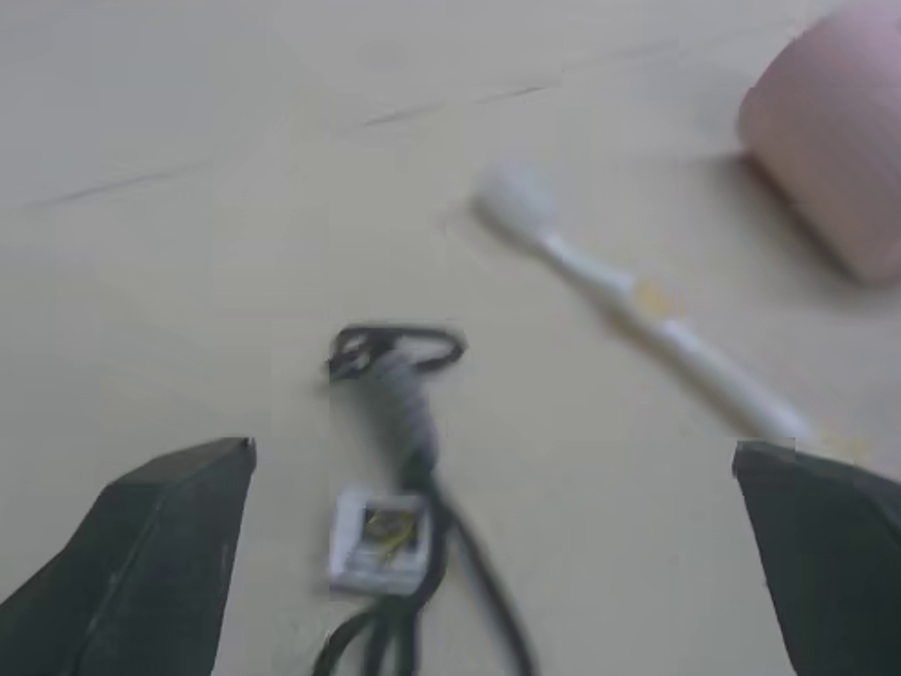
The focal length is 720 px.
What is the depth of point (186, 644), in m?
0.075
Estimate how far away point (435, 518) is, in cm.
19.9
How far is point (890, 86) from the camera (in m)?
0.278
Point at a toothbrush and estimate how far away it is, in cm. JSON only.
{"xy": [512, 199], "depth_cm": 28.7}
